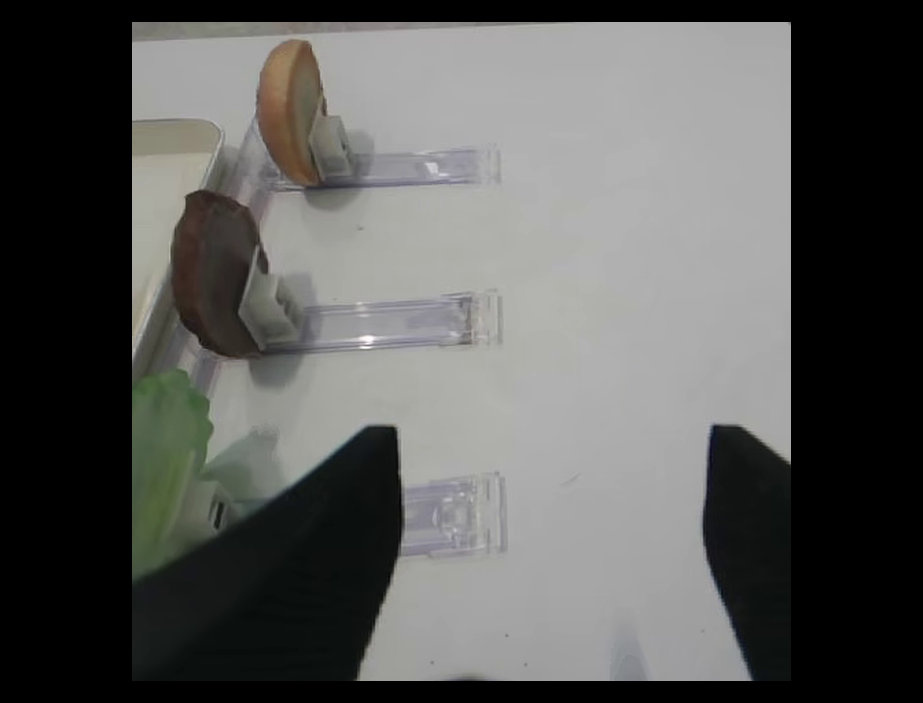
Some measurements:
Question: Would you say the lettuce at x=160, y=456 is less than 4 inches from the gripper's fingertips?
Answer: No

